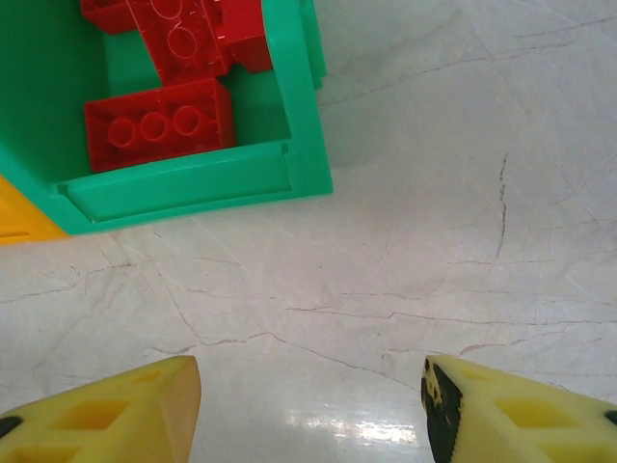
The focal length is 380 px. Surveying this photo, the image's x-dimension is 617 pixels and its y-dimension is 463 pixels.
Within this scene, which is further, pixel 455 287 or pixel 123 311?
pixel 123 311

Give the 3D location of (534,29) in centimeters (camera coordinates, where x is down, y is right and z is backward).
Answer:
(-8.8, 9.9, -16.2)

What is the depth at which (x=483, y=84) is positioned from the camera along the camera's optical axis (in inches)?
6.53

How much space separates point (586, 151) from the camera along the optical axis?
0.16 metres

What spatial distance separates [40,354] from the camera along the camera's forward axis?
212 mm

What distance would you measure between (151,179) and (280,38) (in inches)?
3.00

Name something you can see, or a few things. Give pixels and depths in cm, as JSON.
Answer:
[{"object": "green bin", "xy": [300, 126], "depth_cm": 12.7}]

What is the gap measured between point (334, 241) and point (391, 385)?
72 millimetres

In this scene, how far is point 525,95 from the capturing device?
163 mm

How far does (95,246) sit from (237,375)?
103 mm

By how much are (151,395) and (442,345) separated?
13.8 centimetres

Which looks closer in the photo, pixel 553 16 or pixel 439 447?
pixel 439 447

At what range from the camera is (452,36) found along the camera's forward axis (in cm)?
16.8

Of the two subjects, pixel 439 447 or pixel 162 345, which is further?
pixel 162 345

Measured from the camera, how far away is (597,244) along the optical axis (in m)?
0.16

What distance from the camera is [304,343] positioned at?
0.601 ft

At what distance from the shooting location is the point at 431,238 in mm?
171

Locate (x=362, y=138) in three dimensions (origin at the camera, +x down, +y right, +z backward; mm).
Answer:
(-44, 27, -176)
